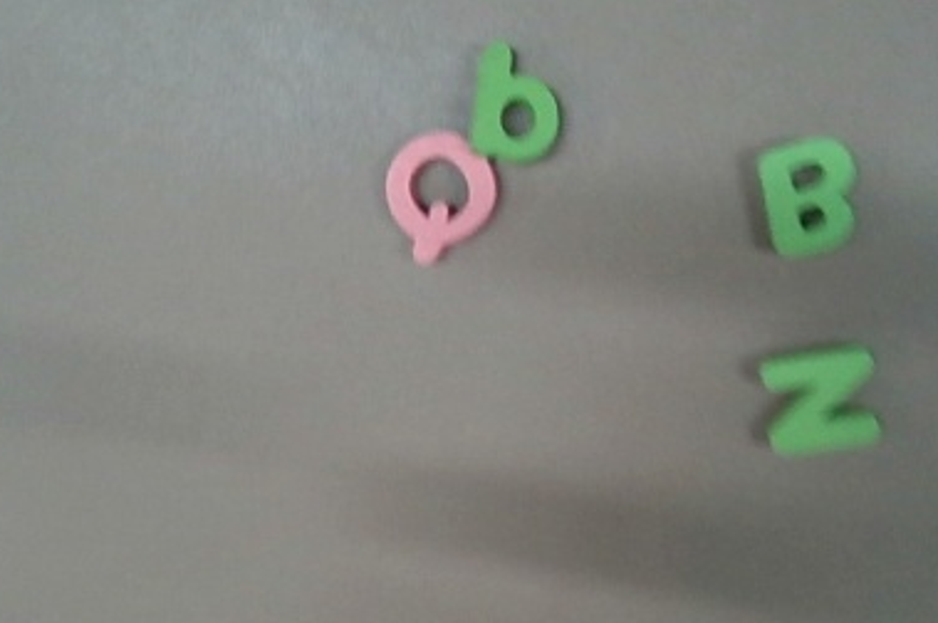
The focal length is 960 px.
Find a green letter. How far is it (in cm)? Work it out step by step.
Position in the image: (815, 423)
Opposite edges: (815, 352), (827, 450)
Apparent size = sqrt((827 - 815)^2 + (450 - 352)^2) = 99 px
True size: about 3.1 cm
Distance from the camera = focal length * true size / apparent size = 960 * 3.1 / 99 = 30.1 cm
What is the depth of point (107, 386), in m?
0.326
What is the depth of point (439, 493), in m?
0.318
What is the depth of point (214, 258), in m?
0.310
